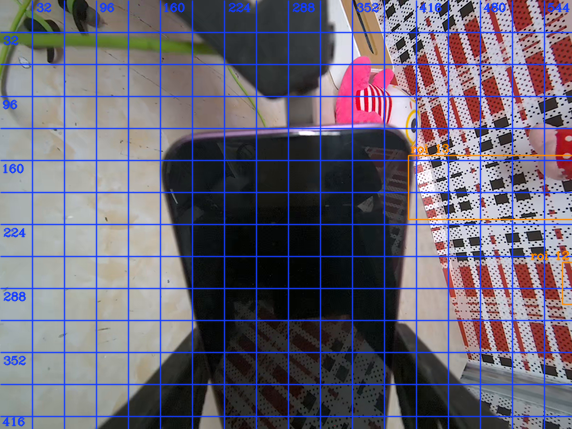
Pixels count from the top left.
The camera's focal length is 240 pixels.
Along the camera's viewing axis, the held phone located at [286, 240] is 79 mm out.
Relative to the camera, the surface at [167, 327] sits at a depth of 213 mm.
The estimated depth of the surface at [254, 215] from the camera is 77 mm.
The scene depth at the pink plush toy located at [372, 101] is 364 mm.
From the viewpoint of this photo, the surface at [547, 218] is 431 mm away.
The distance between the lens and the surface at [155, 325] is 208 mm.
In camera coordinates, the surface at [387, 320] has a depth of 83 mm.
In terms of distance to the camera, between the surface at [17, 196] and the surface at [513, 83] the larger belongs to the surface at [513, 83].
